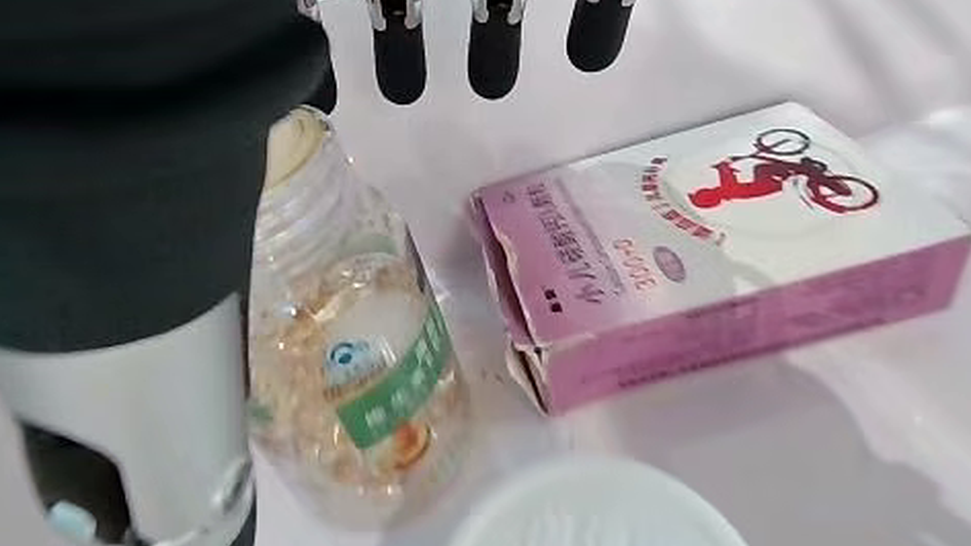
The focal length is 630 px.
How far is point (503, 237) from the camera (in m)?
0.189
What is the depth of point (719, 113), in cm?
21.1
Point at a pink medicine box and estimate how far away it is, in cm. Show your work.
Pixel: (715, 253)
Edges: (501, 301), (918, 191)
Apparent span = sqrt((918 - 501)^2 + (301 - 191)^2) = 431 px
Real span ≈ 11.2 cm
Depth = focal length * real span / apparent span = 630 * 11.2 / 431 = 16.4 cm
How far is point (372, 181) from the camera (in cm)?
21.1
